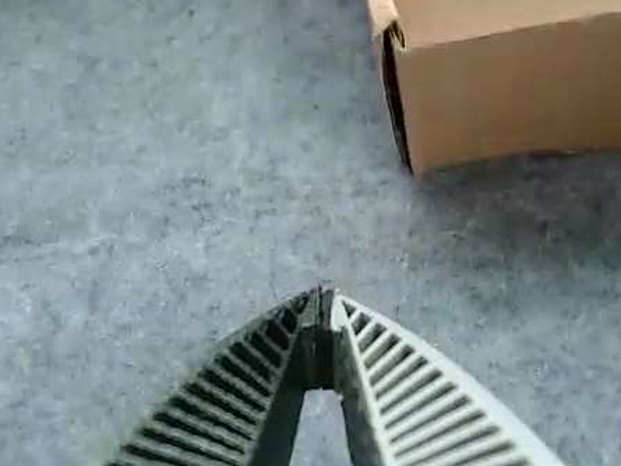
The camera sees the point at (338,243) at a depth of one hundred ninety-seven millimetres.
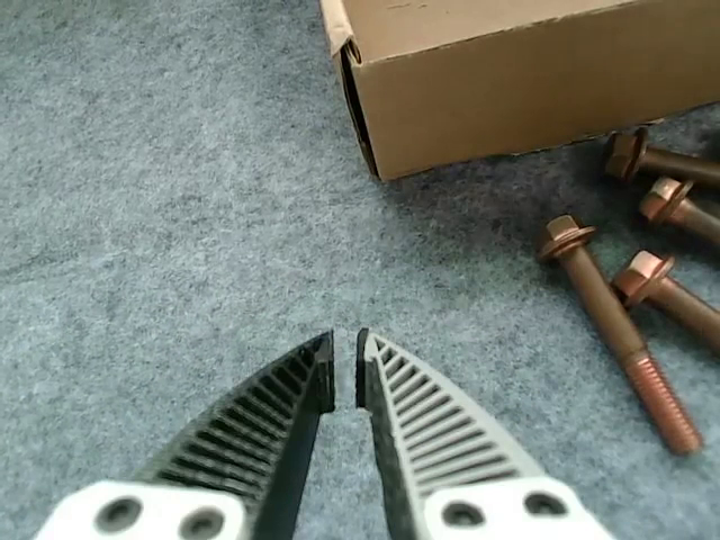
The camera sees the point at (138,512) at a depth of seventy-three millimetres.
